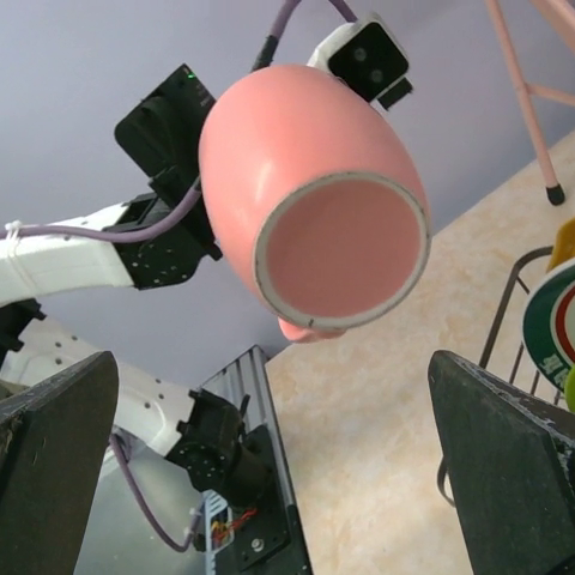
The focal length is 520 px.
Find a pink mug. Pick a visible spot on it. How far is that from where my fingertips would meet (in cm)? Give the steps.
Where the fingertips would meet: at (274, 362), depth ≈ 14.9 cm
Pink mug: at (314, 192), depth ≈ 15.1 cm
Forward = object depth - fingertip depth = 15.1 - 14.9 = 0.2 cm
Right of the fingertips ≈ 1.2 cm
Down from the fingertips ≈ -4.9 cm
Distance = sqrt(forward^2 + right^2 + down^2) = sqrt(0.2^2 + 1.2^2 + (-4.9)^2) = 5.0 cm
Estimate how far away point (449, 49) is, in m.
0.750
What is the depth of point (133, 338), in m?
0.869
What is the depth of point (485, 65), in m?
0.768
